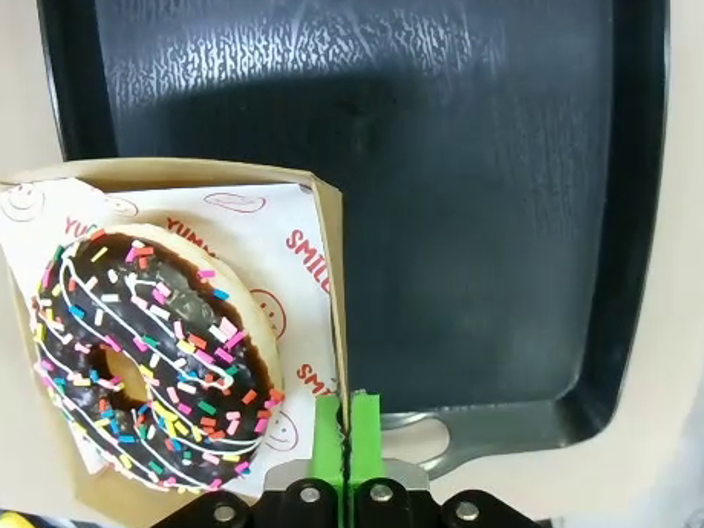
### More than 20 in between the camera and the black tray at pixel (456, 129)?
no

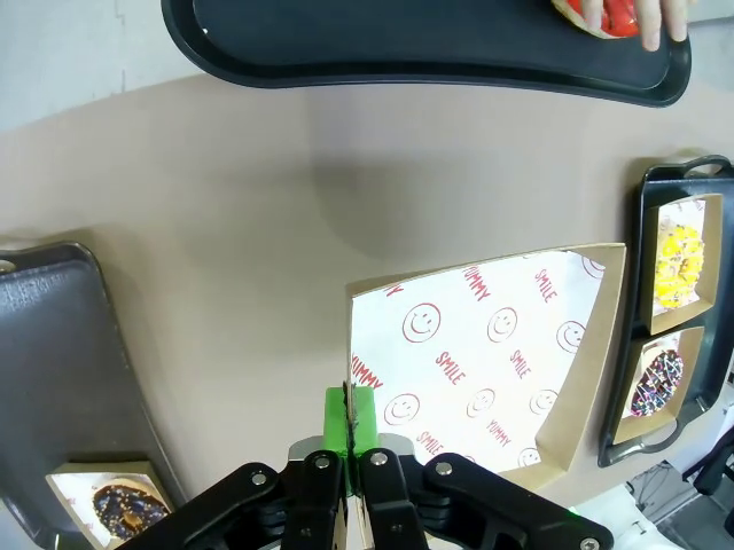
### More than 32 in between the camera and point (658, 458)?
no

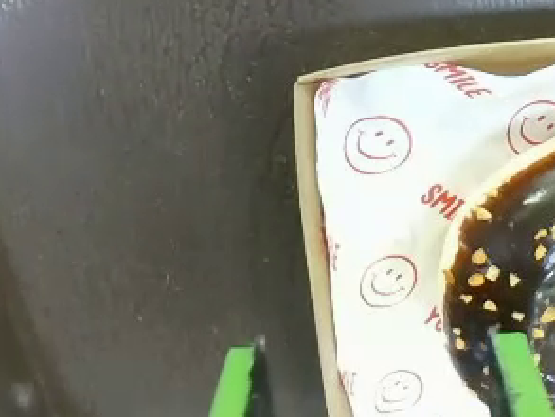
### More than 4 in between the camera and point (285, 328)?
yes

